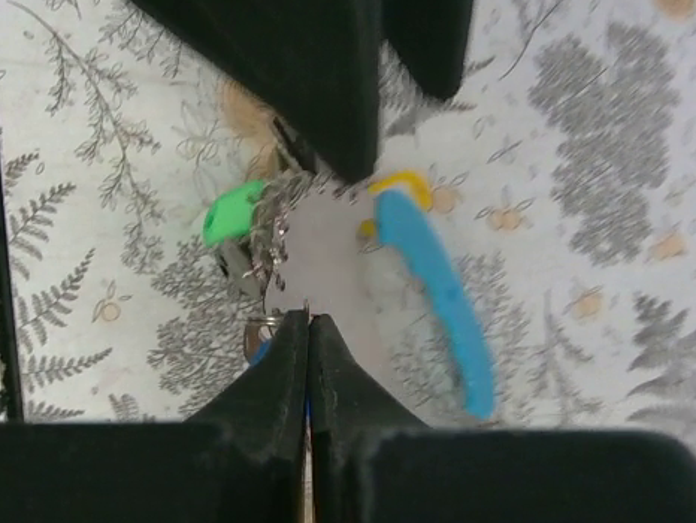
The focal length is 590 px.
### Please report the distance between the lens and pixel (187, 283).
25.1 cm

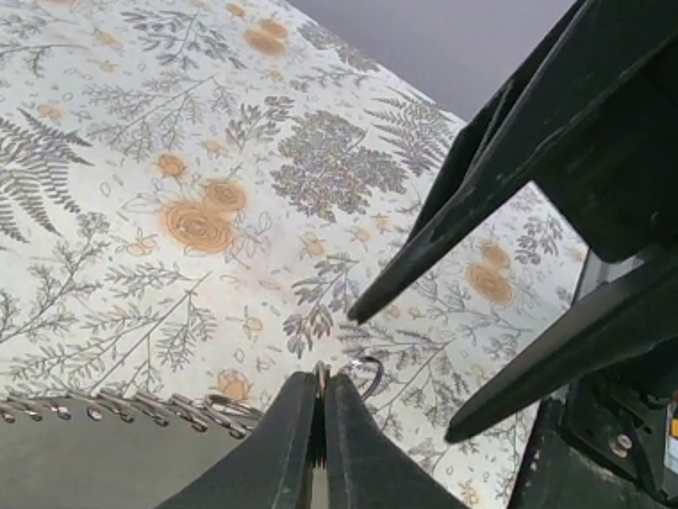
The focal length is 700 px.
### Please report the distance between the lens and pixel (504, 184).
15.4 cm

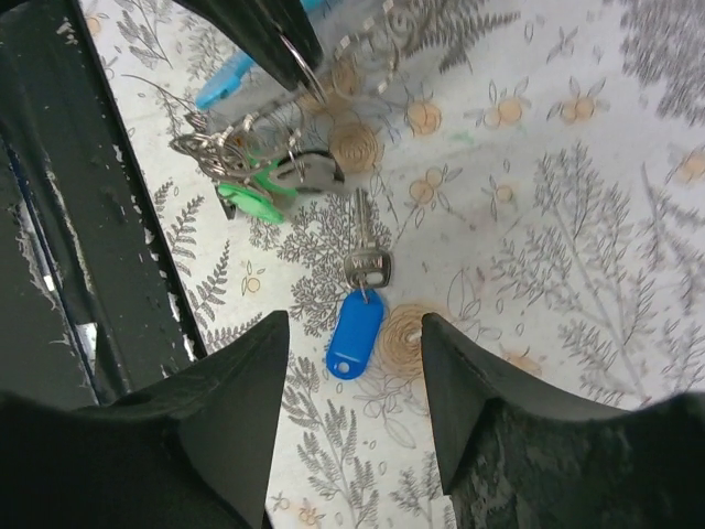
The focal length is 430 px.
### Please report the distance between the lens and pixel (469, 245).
22.0 cm

